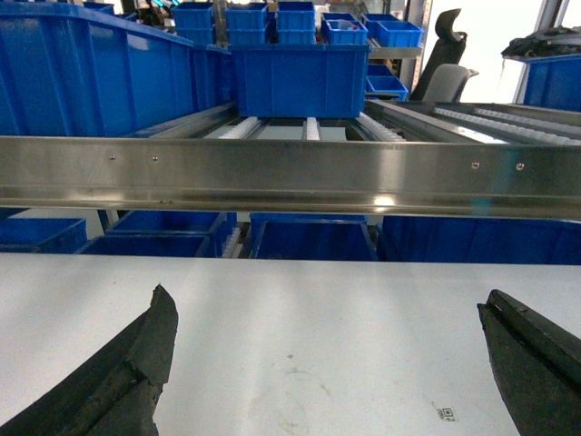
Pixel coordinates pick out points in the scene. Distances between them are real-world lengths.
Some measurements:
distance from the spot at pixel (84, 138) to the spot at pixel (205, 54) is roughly 55 cm
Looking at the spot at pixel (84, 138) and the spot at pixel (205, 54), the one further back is the spot at pixel (205, 54).
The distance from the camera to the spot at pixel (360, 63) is 90 cm.
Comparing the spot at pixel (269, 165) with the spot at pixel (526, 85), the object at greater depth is the spot at pixel (526, 85).
